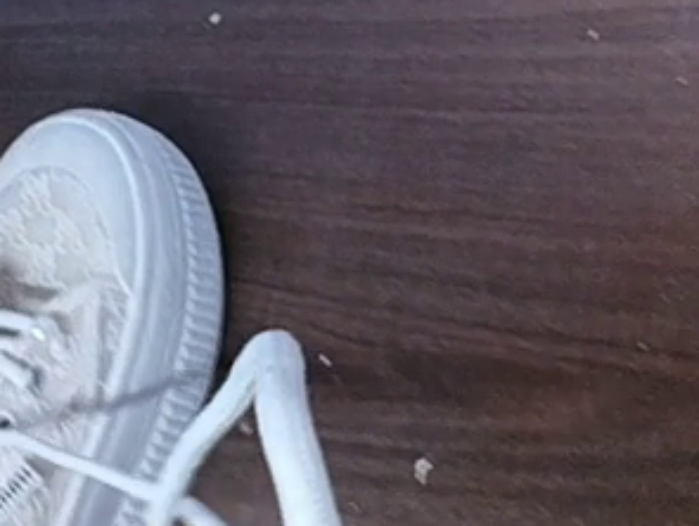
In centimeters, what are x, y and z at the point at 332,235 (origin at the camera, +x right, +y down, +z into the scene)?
(-0.6, -1.0, 28.0)

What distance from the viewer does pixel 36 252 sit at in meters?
0.265

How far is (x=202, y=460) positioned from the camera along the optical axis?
26.4cm

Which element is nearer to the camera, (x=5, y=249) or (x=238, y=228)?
(x=5, y=249)

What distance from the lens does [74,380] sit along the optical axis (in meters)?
0.235

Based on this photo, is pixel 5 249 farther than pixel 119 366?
Yes

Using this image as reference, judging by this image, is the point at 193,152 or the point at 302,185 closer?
the point at 302,185

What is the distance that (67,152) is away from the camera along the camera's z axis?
0.860 ft

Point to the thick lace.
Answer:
(280, 427)

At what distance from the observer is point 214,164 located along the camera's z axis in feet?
1.002

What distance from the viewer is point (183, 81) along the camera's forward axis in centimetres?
32.5

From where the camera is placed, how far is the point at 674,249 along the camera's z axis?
0.790 ft

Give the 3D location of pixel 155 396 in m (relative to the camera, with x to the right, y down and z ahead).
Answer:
(-0.061, 0.043, 0.248)

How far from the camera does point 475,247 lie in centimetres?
26.2

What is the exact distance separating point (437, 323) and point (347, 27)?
0.127 metres

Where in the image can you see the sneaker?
[67, 356]

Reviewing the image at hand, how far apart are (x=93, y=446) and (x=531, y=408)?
0.435ft

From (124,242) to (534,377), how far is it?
0.134 m

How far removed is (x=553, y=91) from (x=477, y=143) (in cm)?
3.3
